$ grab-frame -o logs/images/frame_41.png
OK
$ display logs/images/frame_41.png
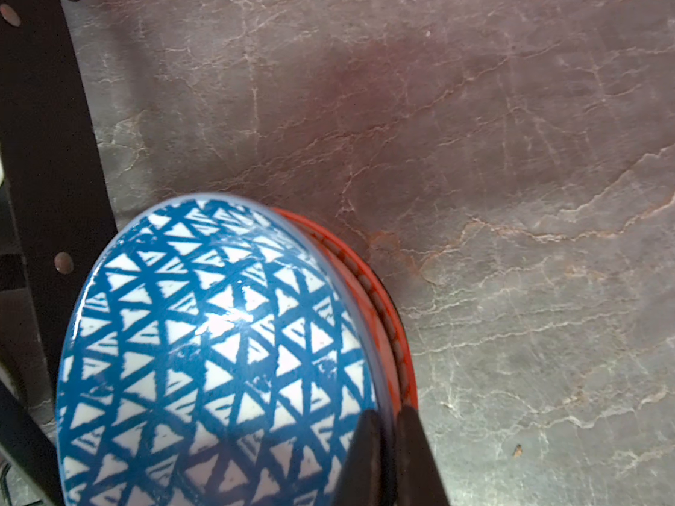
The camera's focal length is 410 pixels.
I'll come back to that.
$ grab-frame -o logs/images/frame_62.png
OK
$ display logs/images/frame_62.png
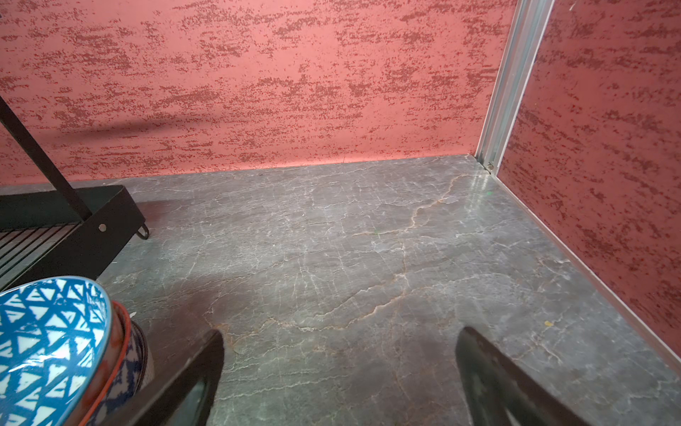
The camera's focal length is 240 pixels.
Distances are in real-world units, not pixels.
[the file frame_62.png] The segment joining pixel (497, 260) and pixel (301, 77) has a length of 0.371 m.
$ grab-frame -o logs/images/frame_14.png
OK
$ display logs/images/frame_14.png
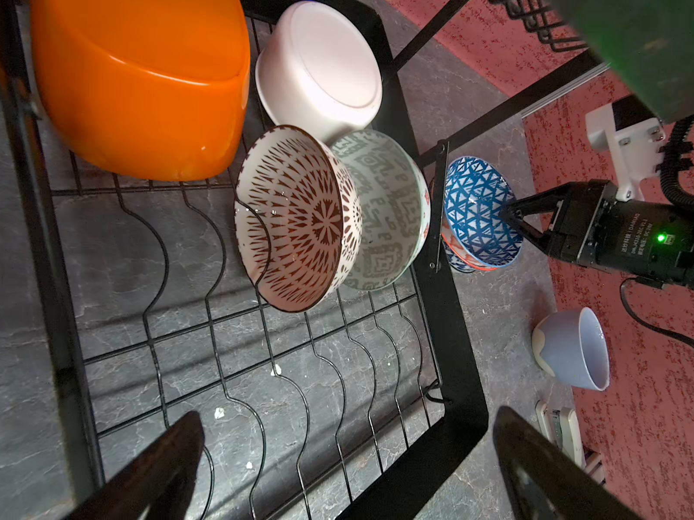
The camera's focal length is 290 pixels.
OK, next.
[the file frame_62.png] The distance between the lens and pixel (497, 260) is 0.254 m.
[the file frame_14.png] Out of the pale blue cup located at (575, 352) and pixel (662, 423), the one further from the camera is pixel (662, 423).
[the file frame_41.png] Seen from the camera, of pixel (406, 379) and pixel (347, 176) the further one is pixel (347, 176).
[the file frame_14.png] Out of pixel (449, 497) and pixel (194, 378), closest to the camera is pixel (194, 378).
